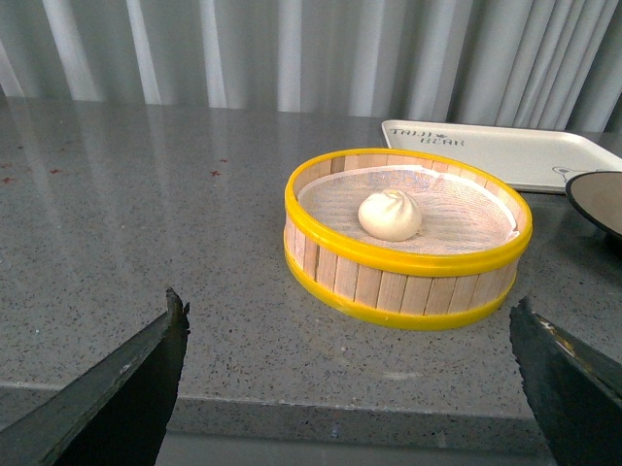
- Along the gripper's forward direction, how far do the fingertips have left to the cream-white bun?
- ~23.1 cm.
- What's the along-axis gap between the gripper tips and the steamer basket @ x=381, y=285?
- ~15.0 cm.
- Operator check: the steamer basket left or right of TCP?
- Right.
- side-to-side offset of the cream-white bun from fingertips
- Right 6.2 cm.
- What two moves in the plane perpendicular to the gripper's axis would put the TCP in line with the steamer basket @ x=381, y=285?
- Right 4.3 cm, then down 10.2 cm.
